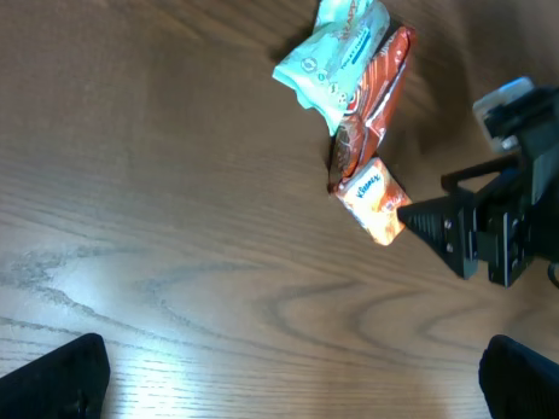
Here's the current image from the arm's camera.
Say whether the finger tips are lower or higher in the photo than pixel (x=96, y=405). Higher.
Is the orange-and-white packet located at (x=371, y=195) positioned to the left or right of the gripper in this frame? Right.
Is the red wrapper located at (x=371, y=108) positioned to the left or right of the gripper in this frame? Right.
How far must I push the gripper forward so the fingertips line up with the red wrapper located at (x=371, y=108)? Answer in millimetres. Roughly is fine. 305 millimeters.
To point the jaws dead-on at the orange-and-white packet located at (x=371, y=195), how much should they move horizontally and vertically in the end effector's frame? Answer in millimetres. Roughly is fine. Right: 74 millimeters; down: 71 millimeters.
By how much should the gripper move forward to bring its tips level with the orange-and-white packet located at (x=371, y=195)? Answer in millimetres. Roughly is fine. 272 millimeters.
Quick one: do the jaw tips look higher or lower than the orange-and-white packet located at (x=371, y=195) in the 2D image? Lower.
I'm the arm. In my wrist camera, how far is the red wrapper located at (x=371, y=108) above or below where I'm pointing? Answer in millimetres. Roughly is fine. Up: 3 millimeters.
